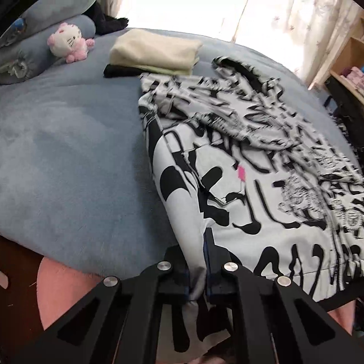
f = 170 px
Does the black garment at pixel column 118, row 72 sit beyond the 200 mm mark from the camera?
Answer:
yes
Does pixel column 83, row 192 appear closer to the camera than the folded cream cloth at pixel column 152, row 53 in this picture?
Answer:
yes
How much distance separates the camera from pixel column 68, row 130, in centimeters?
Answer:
27.3 cm
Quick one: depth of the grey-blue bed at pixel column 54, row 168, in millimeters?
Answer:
220 mm
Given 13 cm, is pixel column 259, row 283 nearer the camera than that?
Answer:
yes
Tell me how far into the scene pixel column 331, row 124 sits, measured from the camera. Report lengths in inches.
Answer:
24.2 in
